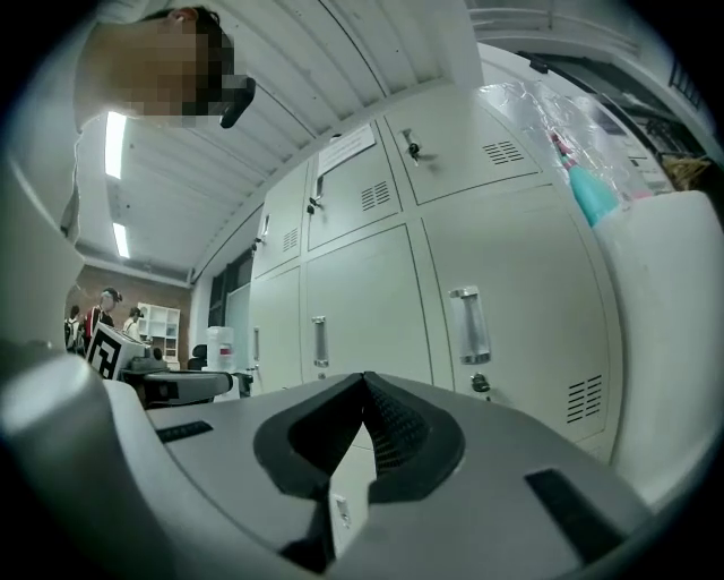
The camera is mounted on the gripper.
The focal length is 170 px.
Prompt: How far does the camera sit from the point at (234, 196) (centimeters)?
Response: 169.9 centimeters.

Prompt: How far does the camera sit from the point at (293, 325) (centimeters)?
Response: 41.5 centimeters.

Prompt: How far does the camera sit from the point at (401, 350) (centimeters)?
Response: 27.3 centimeters.

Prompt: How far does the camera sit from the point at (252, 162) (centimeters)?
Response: 135.8 centimeters.

